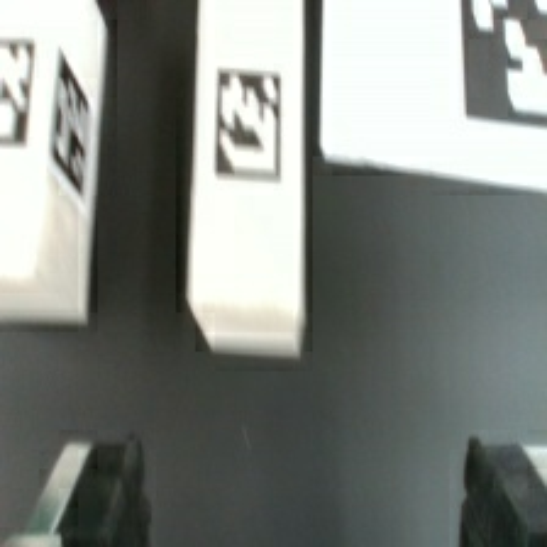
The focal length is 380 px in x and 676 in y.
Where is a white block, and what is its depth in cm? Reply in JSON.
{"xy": [245, 277], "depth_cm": 10.6}
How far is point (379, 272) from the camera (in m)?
0.14
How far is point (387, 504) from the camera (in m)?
0.12
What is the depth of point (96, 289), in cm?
13.7
